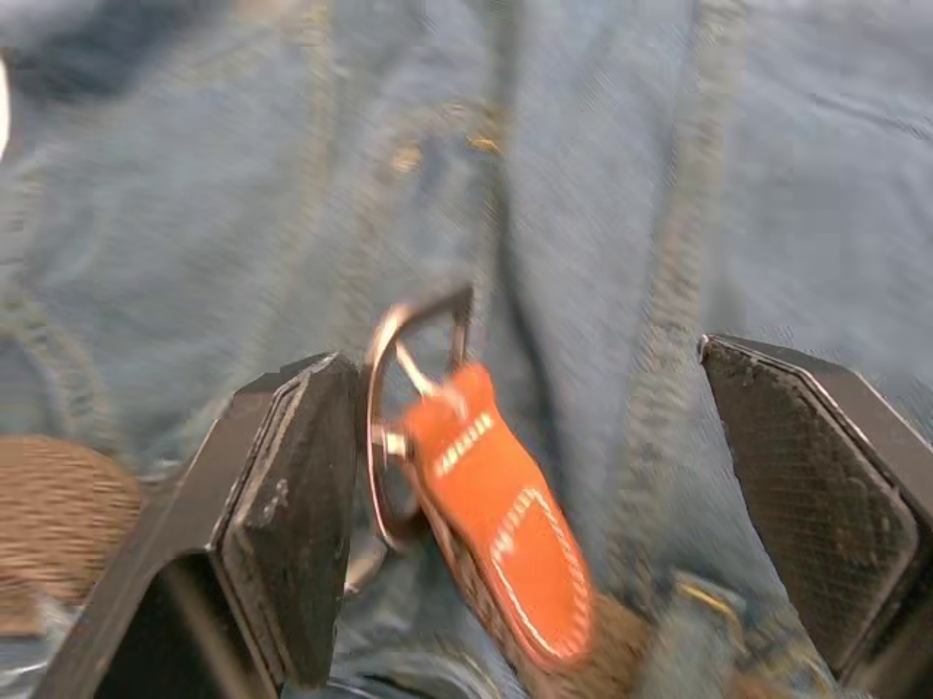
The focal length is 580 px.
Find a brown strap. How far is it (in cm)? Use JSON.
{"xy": [572, 641], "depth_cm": 10.5}
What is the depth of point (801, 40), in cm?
17.7
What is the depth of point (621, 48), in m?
0.182
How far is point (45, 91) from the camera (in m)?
0.270
